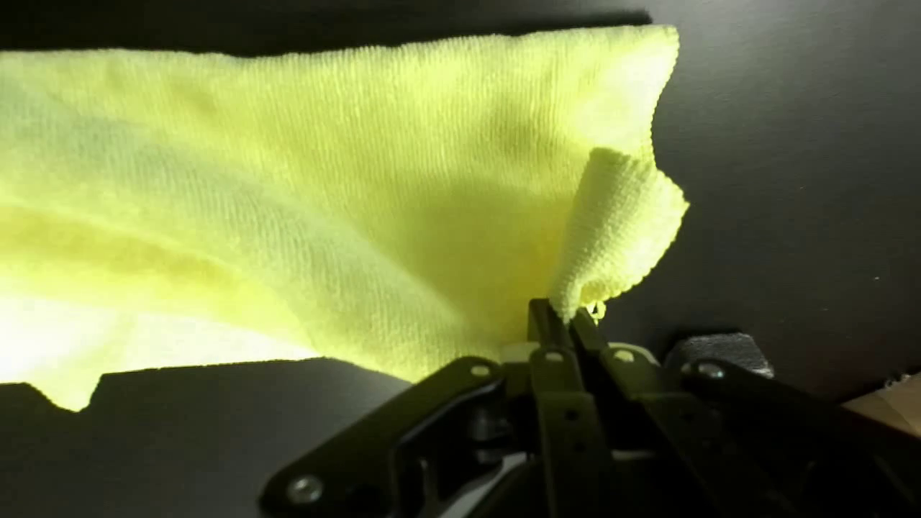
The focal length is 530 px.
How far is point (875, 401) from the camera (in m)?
0.403
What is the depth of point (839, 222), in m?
0.282
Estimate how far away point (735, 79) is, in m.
0.214
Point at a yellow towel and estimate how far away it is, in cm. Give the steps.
Position in the image: (292, 206)
Edges: (333, 52), (345, 359)
Apparent size = √((345 - 333)² + (359 - 52)²) = 307 px
Real size ≈ 10.4 cm
Depth = focal length × real size / apparent size = 530 × 10.4 / 307 = 18.0 cm
